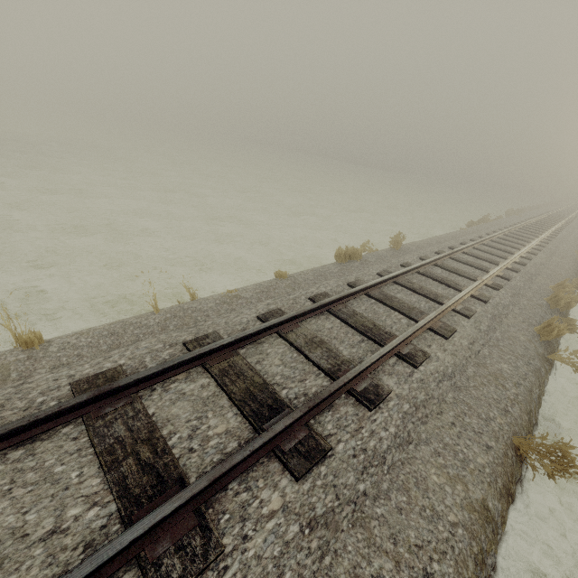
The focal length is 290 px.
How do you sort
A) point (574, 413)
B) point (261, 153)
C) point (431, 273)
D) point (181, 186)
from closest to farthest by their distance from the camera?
point (574, 413) → point (431, 273) → point (181, 186) → point (261, 153)

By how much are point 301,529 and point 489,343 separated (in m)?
5.54

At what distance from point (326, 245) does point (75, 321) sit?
33.5 ft

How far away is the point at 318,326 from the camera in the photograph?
5422 millimetres

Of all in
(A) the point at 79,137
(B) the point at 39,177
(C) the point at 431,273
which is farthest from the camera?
(A) the point at 79,137

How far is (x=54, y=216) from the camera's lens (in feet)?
35.9

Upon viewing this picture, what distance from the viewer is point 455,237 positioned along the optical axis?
14.5 metres

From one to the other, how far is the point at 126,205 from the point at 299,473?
47.6ft

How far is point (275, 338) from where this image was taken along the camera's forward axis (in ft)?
16.1

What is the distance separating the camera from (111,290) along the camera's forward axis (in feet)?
24.7

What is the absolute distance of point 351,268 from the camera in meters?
8.57

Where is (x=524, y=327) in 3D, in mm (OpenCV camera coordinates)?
(5756, 939, 7070)

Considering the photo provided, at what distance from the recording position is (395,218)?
72.1 feet

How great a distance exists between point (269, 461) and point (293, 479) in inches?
11.9

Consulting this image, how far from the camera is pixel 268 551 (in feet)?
7.96

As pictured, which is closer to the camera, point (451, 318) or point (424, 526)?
point (424, 526)

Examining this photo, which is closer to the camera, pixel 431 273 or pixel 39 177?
pixel 431 273

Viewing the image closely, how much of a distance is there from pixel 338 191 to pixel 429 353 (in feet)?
86.4

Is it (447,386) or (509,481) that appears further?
(447,386)

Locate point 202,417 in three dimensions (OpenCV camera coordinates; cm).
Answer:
(-101, 151, 338)

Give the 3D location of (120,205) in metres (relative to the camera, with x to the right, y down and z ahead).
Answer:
(-7.88, -3.91, 13.52)
